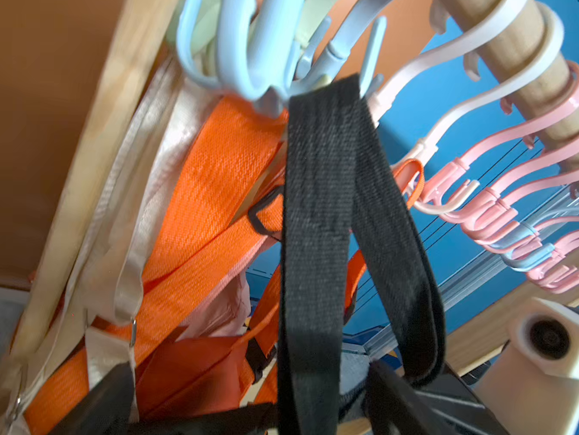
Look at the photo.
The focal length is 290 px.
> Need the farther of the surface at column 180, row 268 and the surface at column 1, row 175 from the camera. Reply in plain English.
It would be the surface at column 1, row 175.
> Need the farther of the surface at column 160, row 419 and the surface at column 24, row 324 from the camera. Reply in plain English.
It would be the surface at column 160, row 419.
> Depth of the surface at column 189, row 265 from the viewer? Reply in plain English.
0.177 m, roughly.
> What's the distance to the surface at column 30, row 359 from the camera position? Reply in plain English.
0.172 m or so.
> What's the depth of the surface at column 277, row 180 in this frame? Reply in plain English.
Maybe 0.171 m.
